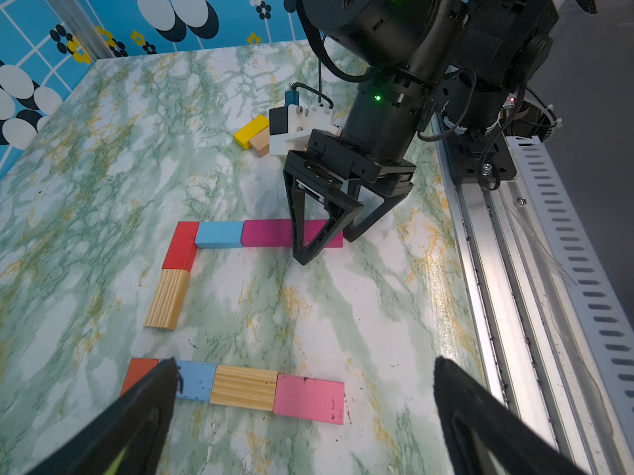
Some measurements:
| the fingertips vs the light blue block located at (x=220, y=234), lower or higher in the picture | lower |
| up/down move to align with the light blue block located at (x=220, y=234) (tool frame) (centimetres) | down by 7.1 |
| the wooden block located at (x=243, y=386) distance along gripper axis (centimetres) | 9.0 |
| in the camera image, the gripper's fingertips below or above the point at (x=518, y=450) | above |
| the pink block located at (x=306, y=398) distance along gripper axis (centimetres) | 7.8 |
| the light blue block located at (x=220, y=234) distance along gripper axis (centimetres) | 22.1 |
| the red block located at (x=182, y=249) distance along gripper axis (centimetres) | 20.9 |
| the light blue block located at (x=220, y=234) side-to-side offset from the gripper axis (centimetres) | left by 9.6 |
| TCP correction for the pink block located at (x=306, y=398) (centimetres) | right by 0.6, down by 14.2 |
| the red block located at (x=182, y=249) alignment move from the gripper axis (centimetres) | left by 14.0, down by 8.4 |
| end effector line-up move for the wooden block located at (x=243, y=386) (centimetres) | left by 5.0, down by 14.5 |
